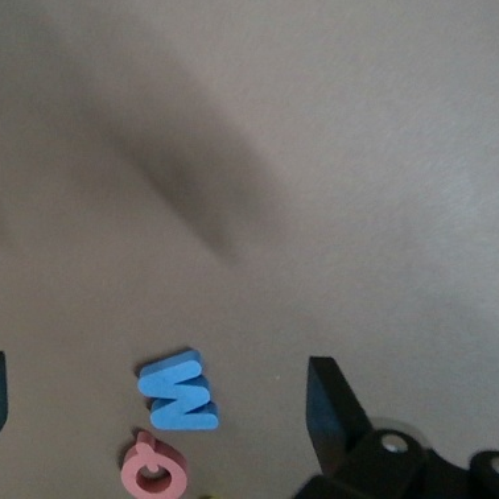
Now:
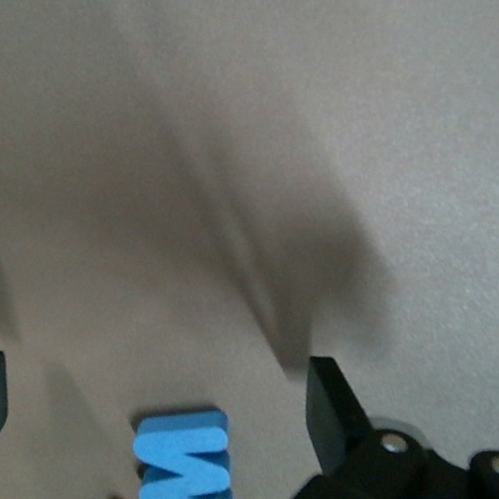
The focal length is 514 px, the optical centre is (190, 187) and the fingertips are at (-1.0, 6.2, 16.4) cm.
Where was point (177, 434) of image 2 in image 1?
[167, 371]
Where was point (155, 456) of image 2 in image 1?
[155, 391]
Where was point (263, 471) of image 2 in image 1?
[234, 385]
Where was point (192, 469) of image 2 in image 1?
[183, 393]
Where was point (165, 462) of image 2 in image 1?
[162, 393]
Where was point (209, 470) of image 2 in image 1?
[195, 391]
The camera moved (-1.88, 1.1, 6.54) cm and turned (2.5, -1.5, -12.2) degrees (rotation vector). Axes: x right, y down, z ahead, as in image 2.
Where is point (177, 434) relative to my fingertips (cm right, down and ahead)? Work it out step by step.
Match in image 1: (167, 371)
Lens distortion: small
With the camera's turn undone = (167, 371) rotated by (-2.5, 1.5, 12.2) degrees = (139, 388)
Shift in y = 388 - 434 = -46 px
Pixels from centre = 388 - 187 = 201 px
Depth = (focal length * move down - pixels from centre * move ahead) / shift = (514 * 1.1 - 201 * 6.54) / (-46) = (565.4 - 1314.54) / (-46) = -749.14 / (-46) = 16.3 cm
Right of the camera = (x - centre x) * depth / focal length = (177 - 190) * 16.3 / 514 = -0.4 cm
Down from the camera = (y - centre y) * depth / focal length = (434 - 187) * 16.3 / 514 = 7.8 cm
Offset = (right, down, depth) - fingertips = (-0.4, 7.8, 16.3) - (-1.0, 6.2, 16.4) = (0.6, 1.6, -0.1) cm
Between the fingers? maybe
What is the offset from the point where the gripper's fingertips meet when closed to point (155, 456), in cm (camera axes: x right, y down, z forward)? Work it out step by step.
Match in image 1: (155, 391)
Lens distortion: small
With the camera's turn undone = (155, 391) rotated by (-2.5, 1.5, 12.2) degrees = (123, 406)
Shift in y = 406 - 456 = -50 px
Pixels from centre = 406 - 187 = 219 px
Depth = (focal length * move down - pixels from centre * move ahead) / shift = (514 * 1.1 - 219 * 6.54) / (-50) = (565.4 - 1432.26) / (-50) = -866.86 / (-50) = 17.3 cm
Right of the camera = (x - centre x) * depth / focal length = (155 - 190) * 17.3 / 514 = -1.2 cm
Down from the camera = (y - centre y) * depth / focal length = (456 - 187) * 17.3 / 514 = 9.1 cm
Offset = (right, down, depth) - fingertips = (-1.2, 9.1, 17.3) - (-1.0, 6.2, 16.4) = (-0.2, 2.9, 0.9) cm
Between the fingers? no
